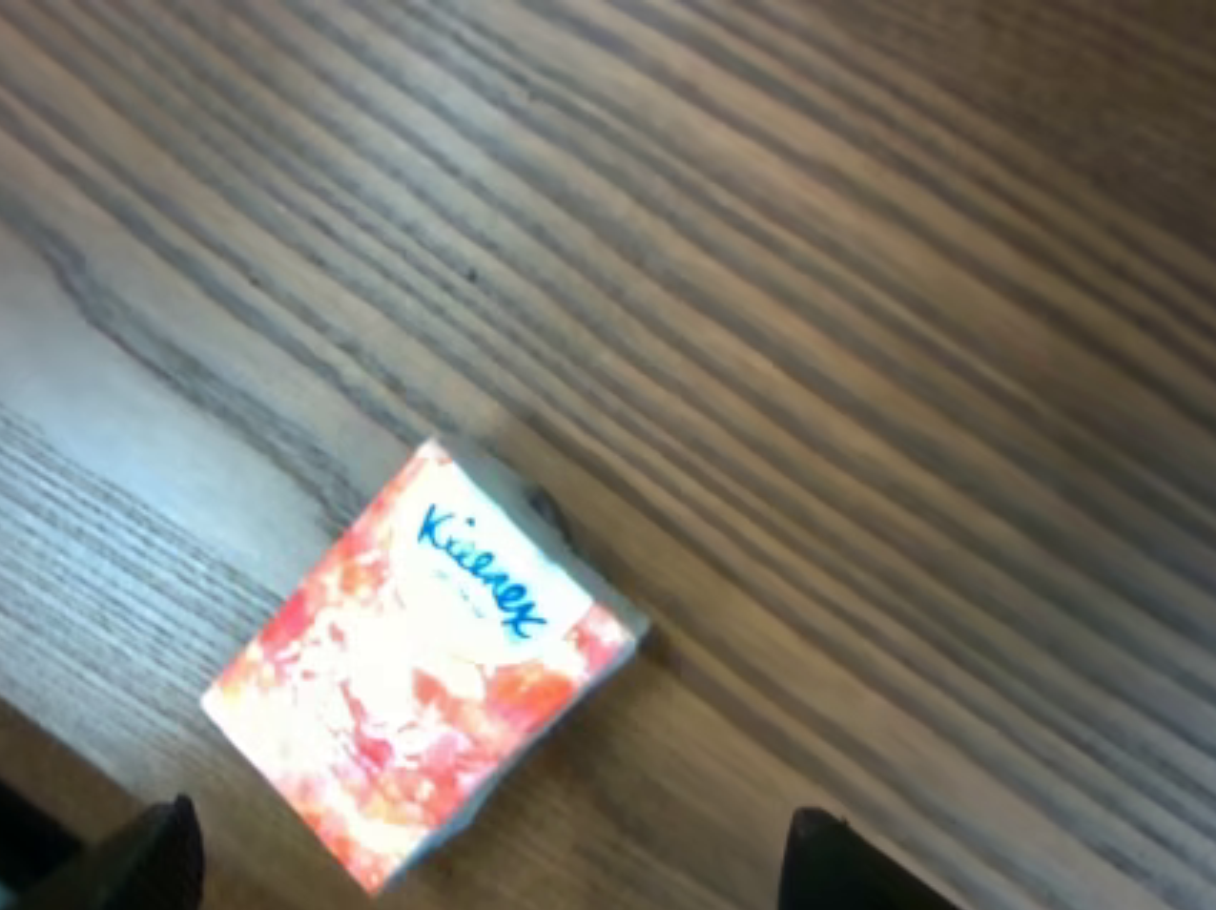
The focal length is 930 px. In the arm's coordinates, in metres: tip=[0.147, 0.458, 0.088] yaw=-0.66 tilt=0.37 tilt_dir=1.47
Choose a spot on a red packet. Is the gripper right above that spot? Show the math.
Red packet: at (450, 628)
Where the gripper would land: (573, 663)
Gap right in the picture: about -0.023 m
Gap up in the picture: about 0.005 m
Picture right, in the arm's axes = (cos(yaw), sin(yaw)) = (cos(-0.66), sin(-0.66)) = (0.790, -0.613)
Picture up, in the arm's axes = (-sin(yaw), cos(yaw)) = (0.613, 0.790)
Move = gap right * picture right + gap up * picture up = -0.023 * (0.790, -0.613) + 0.005 * (0.613, 0.790) = (-0.015, 0.018) m
Target = tip + move = (0.147, 0.458) + (-0.015, 0.018) = (0.132, 0.476) m
Length of the move = sqrt((-0.015)^2 + 0.018^2) = 0.023 m
Lined up (within 0.02 m)? 0.023 >= 0.02, so no
